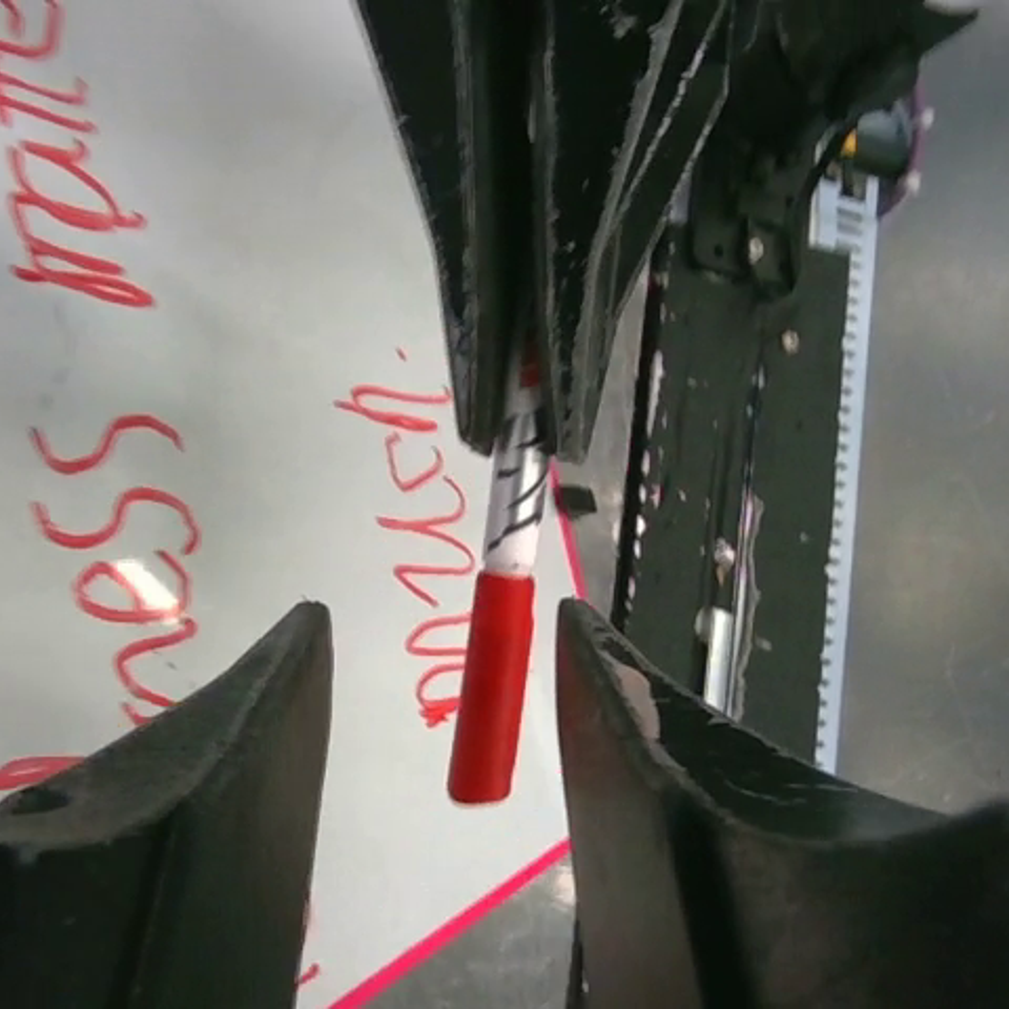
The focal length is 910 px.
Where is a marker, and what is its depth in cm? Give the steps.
Pixel: (501, 625)
Endpoints: (477, 804), (536, 373)
Size in the image = sqrt((536 - 477)**2 + (804 - 373)**2) = 435 px
Physical size ~ 7.7 cm
Distance from the camera = focal length * physical size / size in the image = 910 * 7.7 / 435 = 16.1 cm
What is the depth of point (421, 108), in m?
0.128
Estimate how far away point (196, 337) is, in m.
0.290
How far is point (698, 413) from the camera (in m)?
0.493
